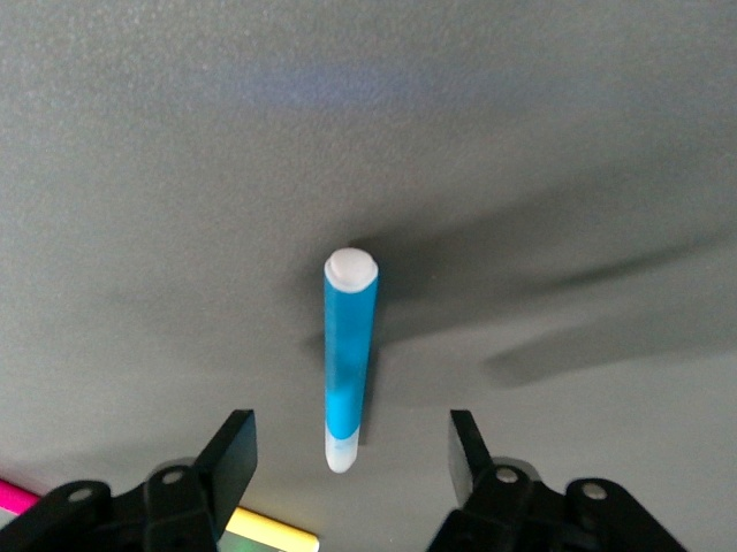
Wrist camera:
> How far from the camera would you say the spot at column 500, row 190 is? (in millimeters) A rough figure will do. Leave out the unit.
113
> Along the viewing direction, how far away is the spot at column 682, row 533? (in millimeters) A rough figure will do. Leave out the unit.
249
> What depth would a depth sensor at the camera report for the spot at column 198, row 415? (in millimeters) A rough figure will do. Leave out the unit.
221
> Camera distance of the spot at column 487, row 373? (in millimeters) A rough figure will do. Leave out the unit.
167
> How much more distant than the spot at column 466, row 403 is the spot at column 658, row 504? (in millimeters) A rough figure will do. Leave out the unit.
44
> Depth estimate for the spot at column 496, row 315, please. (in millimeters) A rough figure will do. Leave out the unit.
145
